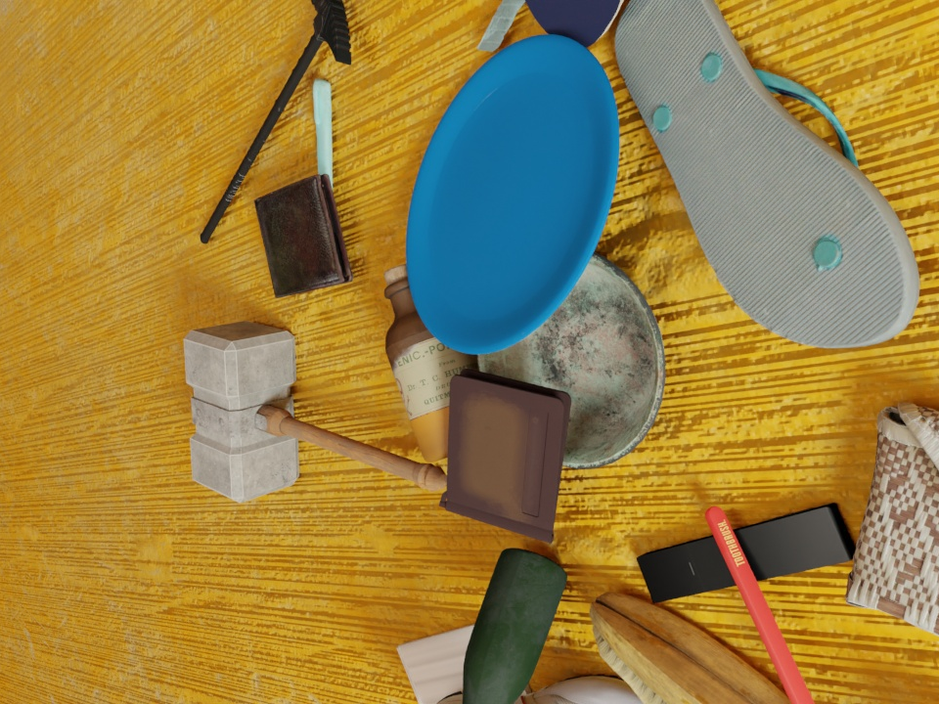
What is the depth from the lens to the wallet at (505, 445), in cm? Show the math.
Edges: (514, 379), (494, 526)
True span parallel to the image plane ≈ 10.7 cm
Apparent span = √((514 − 494)² + (526 − 379)²) = 148 px
Focal length ≈ 900 px
Depth = focal length × true span / apparent span = 900 × 10.7 / 148 = 65.1 cm
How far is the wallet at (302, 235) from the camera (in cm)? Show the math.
Edges: (289, 184), (314, 290)
True span parallel to the image plane ≈ 10.0 cm
Apparent span = √((314 − 289)² + (290 − 184)²) = 109 px
Depth = focal length × true span / apparent span = 900 × 10.0 / 109 = 82.6 cm
